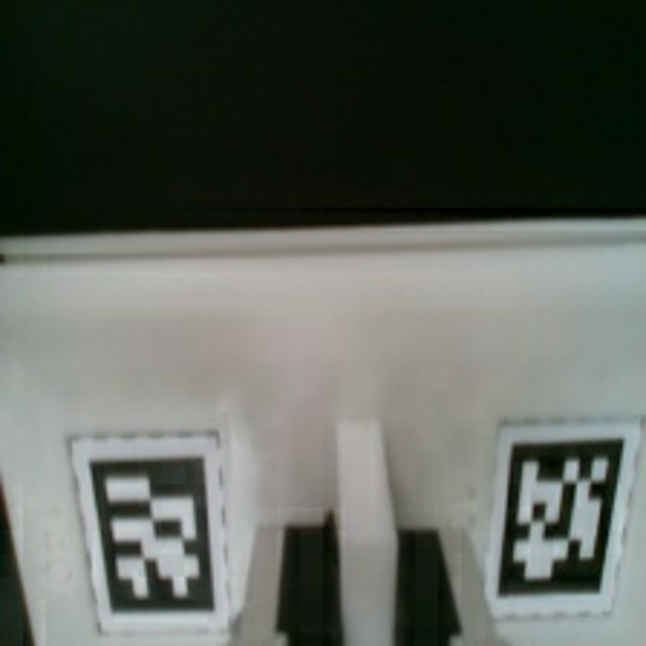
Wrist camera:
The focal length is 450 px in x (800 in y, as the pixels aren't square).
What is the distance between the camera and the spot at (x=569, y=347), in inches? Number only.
3

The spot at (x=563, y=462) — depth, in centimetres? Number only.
7

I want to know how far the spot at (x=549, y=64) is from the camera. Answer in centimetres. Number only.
8

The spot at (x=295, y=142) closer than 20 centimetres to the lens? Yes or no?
Yes.

